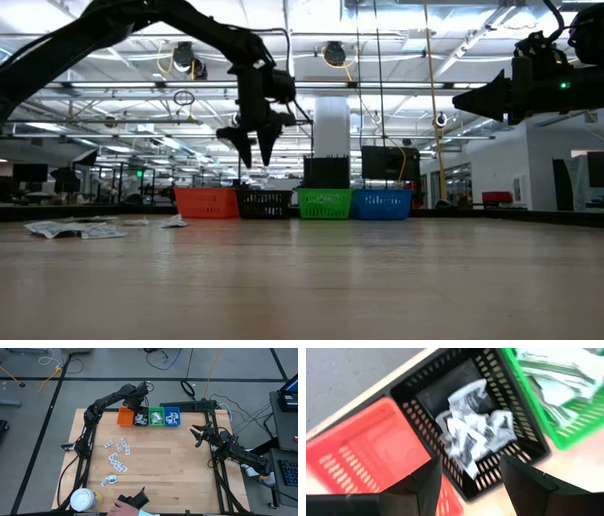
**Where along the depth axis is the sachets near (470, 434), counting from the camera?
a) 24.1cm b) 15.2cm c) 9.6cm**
b) 15.2cm

